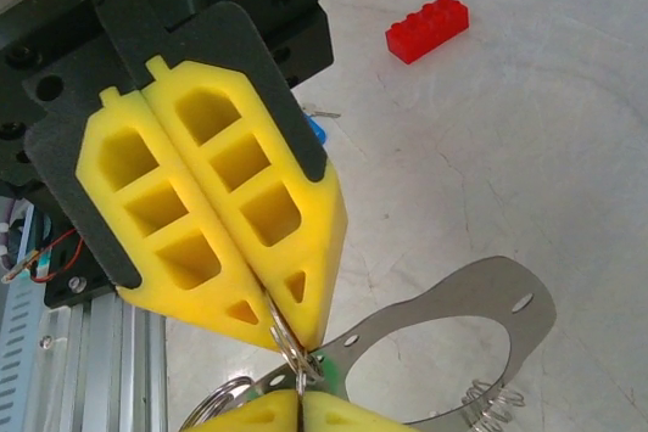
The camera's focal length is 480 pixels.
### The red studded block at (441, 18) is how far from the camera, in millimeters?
398 mm.

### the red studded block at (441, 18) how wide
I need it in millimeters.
33 mm.

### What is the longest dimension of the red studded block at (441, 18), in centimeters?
6.8 cm.

